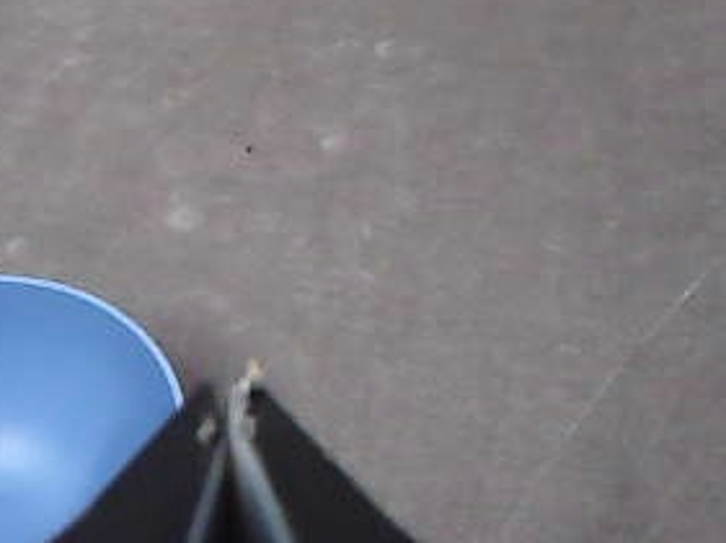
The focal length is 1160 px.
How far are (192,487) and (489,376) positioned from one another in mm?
373

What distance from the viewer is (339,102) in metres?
0.59

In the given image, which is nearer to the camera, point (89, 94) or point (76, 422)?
point (76, 422)

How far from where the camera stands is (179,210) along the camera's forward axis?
0.53m

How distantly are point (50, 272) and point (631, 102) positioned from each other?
0.30m

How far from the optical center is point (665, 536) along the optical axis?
424 millimetres

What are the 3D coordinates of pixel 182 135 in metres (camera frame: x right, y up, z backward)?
(-0.089, 0.067, -0.567)

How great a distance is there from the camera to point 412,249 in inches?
20.39

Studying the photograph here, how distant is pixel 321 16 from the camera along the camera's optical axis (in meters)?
0.64

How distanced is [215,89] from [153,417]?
0.842ft

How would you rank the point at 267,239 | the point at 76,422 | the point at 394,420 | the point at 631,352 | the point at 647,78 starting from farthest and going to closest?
1. the point at 647,78
2. the point at 267,239
3. the point at 631,352
4. the point at 394,420
5. the point at 76,422

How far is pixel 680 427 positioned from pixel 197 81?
0.29 m

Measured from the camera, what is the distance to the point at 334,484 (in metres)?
0.11

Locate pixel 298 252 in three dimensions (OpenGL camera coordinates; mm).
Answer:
(-28, 8, -514)

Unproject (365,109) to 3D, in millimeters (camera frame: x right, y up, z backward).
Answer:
(2, 81, -586)

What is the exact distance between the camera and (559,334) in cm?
48.7

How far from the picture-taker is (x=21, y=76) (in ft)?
1.96

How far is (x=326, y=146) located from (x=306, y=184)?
0.03m

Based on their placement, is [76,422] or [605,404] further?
[605,404]

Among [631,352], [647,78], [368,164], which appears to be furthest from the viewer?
[647,78]

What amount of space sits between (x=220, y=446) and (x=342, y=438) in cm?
33.6

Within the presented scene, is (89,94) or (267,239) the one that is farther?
(89,94)

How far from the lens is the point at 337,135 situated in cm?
57.2
